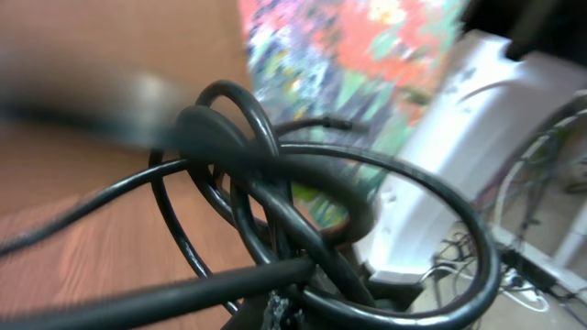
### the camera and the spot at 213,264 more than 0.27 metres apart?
yes

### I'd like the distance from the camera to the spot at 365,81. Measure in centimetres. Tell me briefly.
The distance between the lens and the spot at 365,81 is 88.2 centimetres.

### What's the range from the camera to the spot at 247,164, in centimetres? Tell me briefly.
In this image, the depth of the spot at 247,164 is roughly 9.2 centimetres.

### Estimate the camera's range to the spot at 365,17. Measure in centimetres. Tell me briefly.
The distance from the camera to the spot at 365,17 is 78.0 centimetres.

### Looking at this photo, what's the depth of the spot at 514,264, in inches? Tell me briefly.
The depth of the spot at 514,264 is 51.4 inches.

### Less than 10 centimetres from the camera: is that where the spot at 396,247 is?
no

